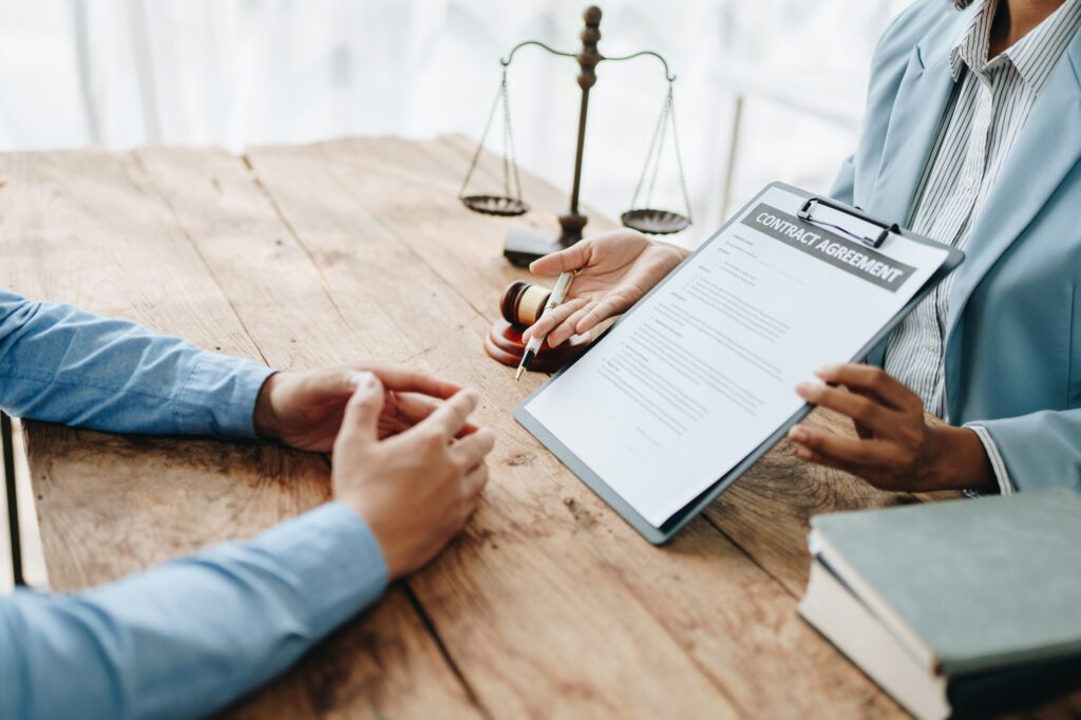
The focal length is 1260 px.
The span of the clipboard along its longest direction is 315 millimeters.
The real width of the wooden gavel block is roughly 86 millimeters.
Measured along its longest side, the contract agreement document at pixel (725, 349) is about 331 millimeters.
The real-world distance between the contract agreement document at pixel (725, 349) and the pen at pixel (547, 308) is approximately 223 millimeters.
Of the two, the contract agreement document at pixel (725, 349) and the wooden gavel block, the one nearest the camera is the contract agreement document.
